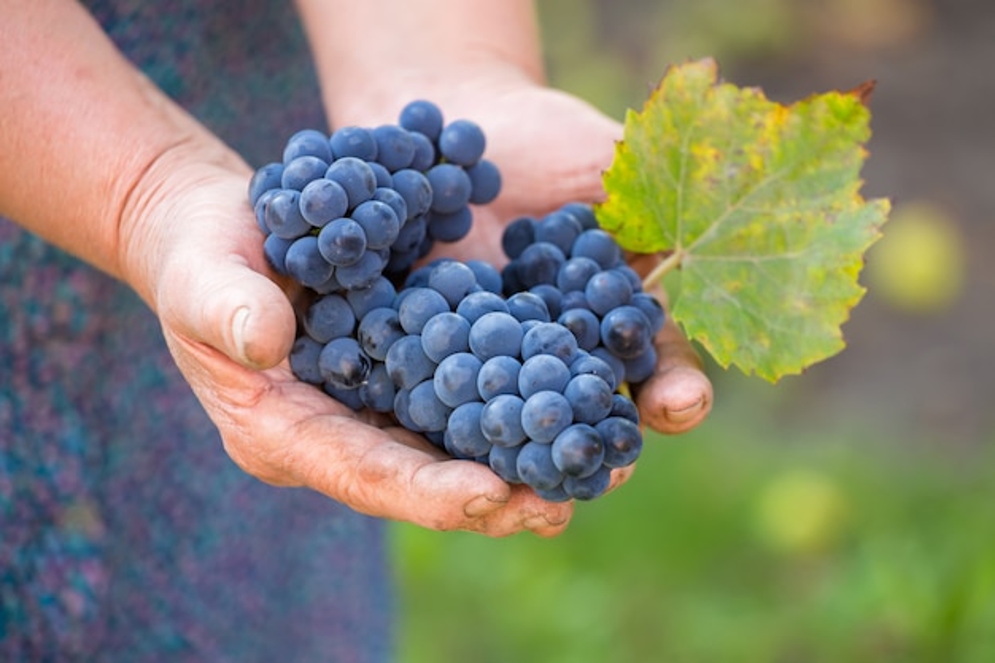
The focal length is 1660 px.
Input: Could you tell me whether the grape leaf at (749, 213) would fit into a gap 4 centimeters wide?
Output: nope
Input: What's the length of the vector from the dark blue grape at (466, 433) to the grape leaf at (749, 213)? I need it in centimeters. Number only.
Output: 13.7
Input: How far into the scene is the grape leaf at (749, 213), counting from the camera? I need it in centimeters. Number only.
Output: 55.9
